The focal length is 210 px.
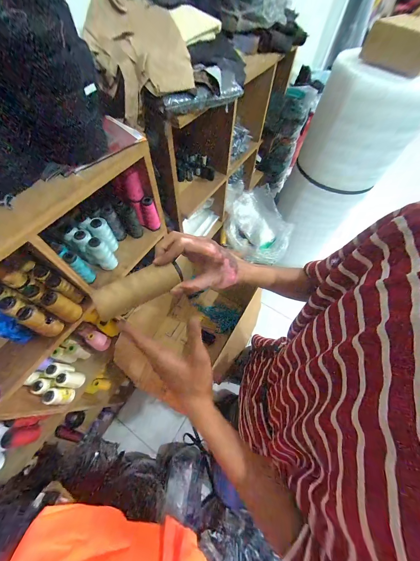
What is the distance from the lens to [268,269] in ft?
1.22

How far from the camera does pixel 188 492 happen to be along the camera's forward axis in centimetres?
96.7

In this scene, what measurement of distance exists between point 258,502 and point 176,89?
0.82 meters

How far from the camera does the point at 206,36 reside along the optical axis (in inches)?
22.22

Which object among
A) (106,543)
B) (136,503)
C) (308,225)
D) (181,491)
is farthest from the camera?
(308,225)

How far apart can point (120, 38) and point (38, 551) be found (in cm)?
120.8

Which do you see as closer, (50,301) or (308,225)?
(50,301)

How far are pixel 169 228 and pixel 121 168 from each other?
35.4 cm

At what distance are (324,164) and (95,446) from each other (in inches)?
67.27

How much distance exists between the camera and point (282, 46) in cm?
91.5

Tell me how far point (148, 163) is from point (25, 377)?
63.6 cm

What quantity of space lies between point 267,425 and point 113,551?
0.56m

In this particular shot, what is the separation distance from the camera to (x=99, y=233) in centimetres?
59.7

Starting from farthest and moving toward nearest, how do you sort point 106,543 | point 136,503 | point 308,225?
point 308,225 → point 136,503 → point 106,543

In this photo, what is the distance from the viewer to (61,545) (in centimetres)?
50.0

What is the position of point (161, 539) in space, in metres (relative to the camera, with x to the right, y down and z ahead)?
(-0.149, 0.790, 0.630)

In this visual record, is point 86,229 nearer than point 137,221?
Yes

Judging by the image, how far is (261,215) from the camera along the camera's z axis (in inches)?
45.53

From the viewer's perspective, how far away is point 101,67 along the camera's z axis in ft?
1.59

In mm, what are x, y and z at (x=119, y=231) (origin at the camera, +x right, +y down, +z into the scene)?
(-286, -154, 652)

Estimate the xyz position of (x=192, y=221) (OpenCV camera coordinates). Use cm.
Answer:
(-9.5, -32.3, 112.5)

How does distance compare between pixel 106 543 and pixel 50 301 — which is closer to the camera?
pixel 50 301

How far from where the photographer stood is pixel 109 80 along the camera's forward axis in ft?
1.61
